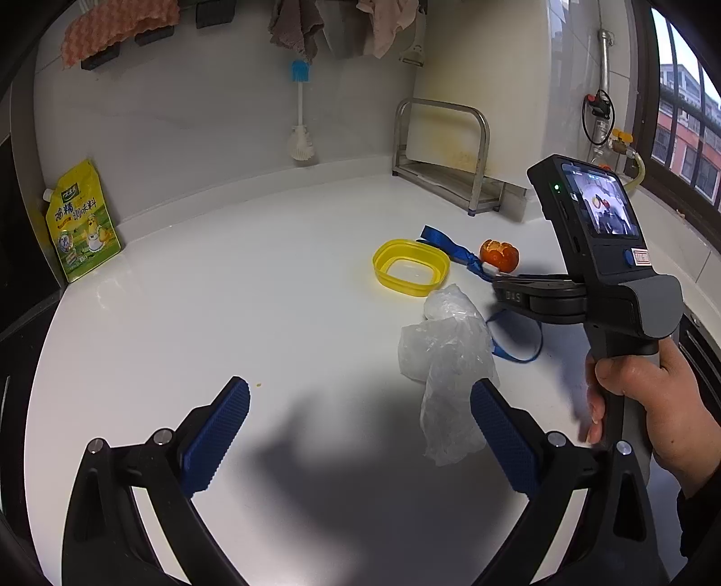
> Tell me which of the surface at column 233, row 490 and the surface at column 310, row 225 is more distant from the lens.
surface at column 310, row 225
> Who is nearer to the camera, the surface at column 135, row 342 or the surface at column 197, row 270?
surface at column 135, row 342
> Between the surface at column 325, row 317 and the surface at column 254, row 515, which is nearer the lens?
surface at column 254, row 515
> Determine the distance from the surface at column 310, row 225 to the surface at column 152, row 299. Report lengths in meters.
0.22
> please estimate depth for the surface at column 152, row 299
Report lengths in meters.
0.24
> The surface at column 135, row 342 from the surface at column 325, row 317, distance (meters)?
0.19
